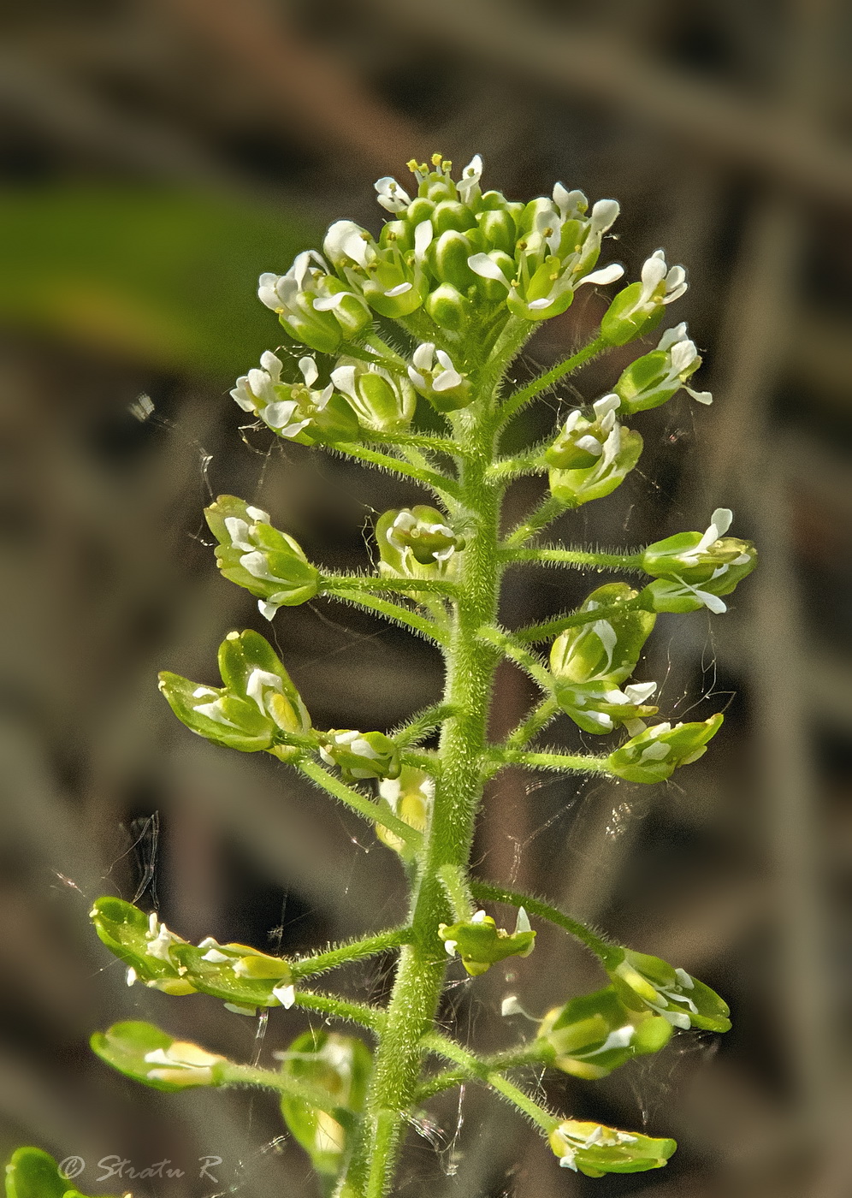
How far is the green flower bud cluster near x=190, y=961 from me, looking through this camera? Give it in cm. -> 5.0 centimeters
What's the grasp width for the flower cluster at top near x=458, y=313? Give it in cm. -> 1.2 centimeters
